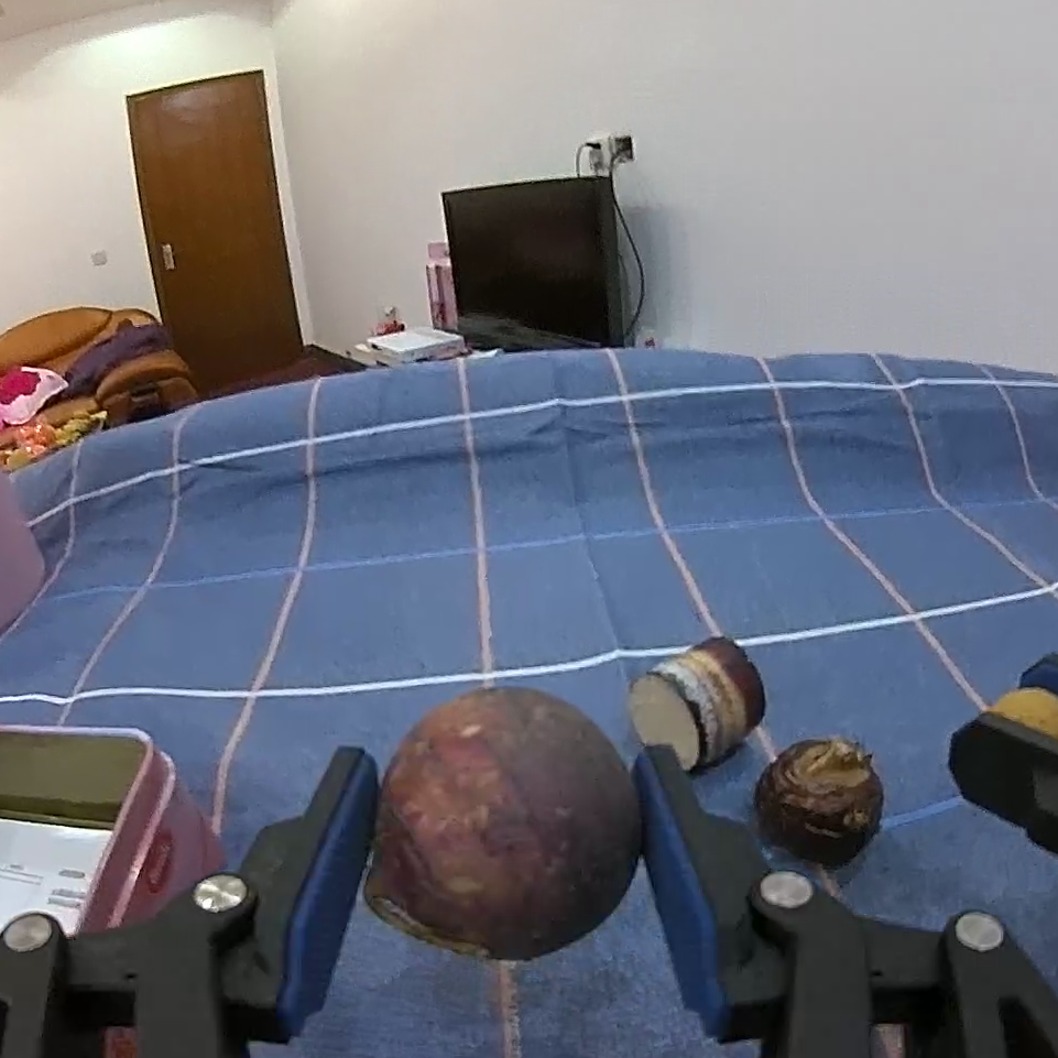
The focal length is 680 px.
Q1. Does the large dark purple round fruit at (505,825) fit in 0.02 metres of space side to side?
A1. No.

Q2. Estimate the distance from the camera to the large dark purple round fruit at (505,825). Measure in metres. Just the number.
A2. 0.096

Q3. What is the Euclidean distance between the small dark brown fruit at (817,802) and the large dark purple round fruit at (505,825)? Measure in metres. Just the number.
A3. 0.105

